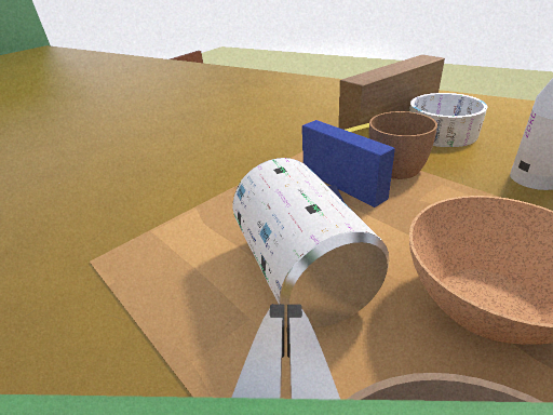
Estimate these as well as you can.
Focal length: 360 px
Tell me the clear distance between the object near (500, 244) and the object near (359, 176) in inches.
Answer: about 2.7in
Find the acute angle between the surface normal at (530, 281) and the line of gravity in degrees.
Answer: about 51°
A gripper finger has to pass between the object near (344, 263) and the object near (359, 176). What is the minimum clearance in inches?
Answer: about 2.1in
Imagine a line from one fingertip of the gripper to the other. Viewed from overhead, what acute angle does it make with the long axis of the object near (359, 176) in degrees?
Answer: about 50°
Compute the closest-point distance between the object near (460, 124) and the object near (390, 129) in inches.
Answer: about 1.7in
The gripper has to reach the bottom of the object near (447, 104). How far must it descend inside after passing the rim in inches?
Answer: about 1.3in
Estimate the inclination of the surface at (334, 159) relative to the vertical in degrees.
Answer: about 0°
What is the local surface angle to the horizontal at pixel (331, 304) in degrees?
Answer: about 90°
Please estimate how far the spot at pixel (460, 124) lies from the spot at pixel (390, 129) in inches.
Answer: about 3.4in
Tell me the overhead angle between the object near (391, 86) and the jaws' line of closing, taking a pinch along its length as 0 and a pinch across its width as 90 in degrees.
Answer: about 38°
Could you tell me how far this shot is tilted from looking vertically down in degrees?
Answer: about 55°
